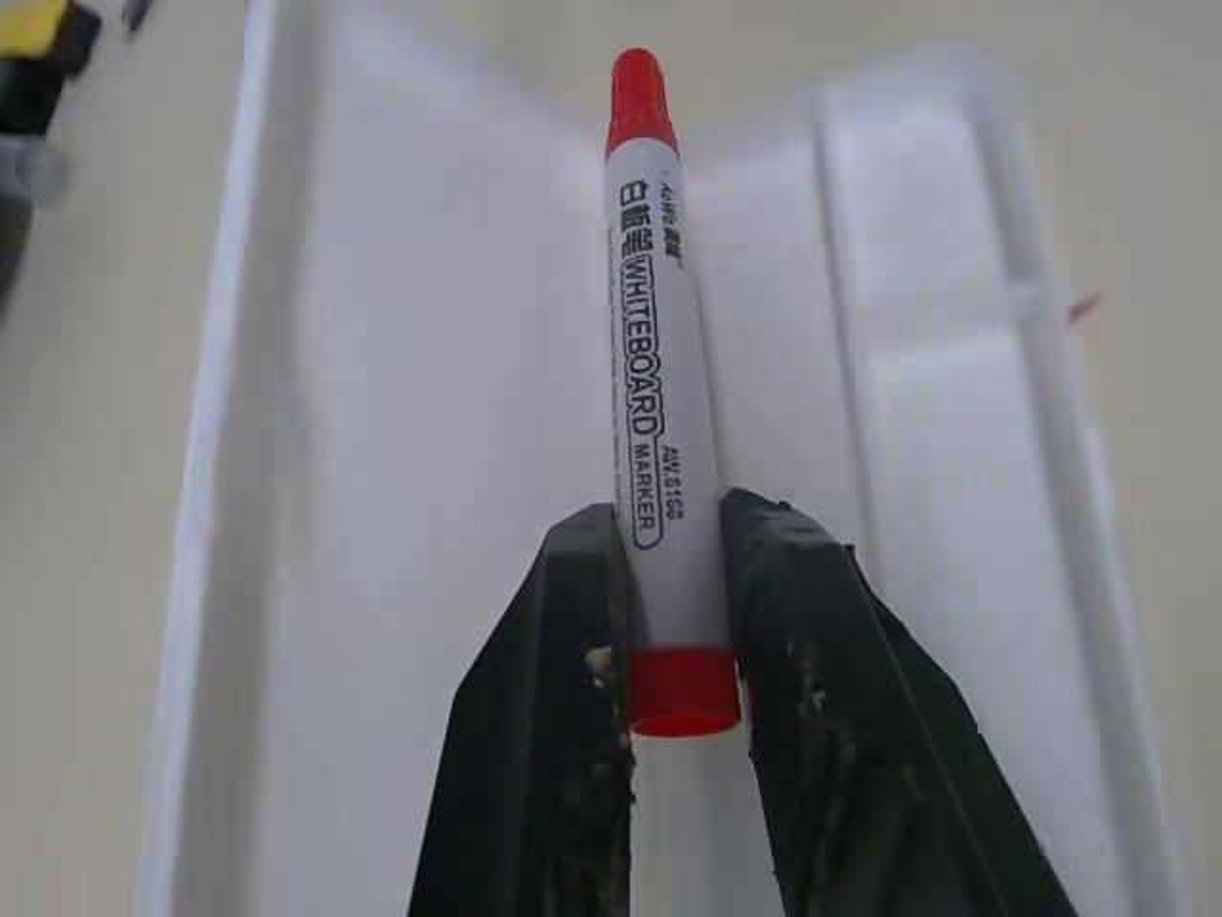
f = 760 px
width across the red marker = 1.3 centimetres
